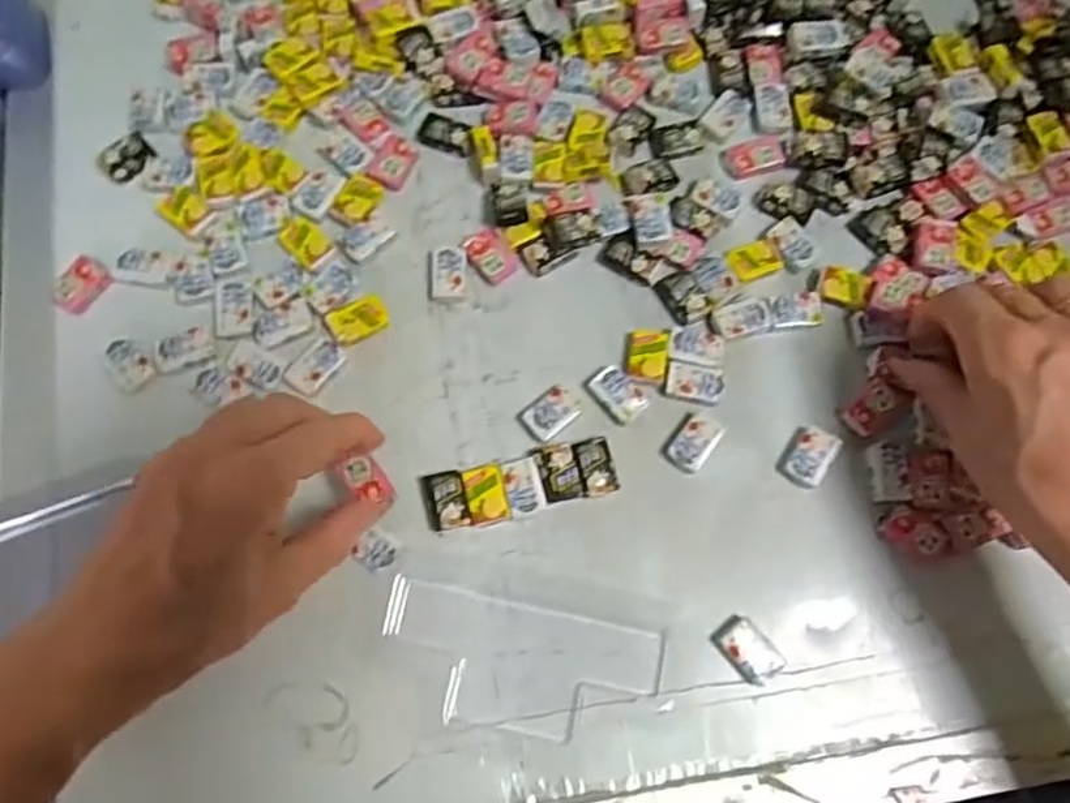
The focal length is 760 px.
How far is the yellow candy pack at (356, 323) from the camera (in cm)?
35.9
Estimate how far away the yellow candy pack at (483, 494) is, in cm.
33.8
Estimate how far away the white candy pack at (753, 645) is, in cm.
32.3
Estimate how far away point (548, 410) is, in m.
0.346
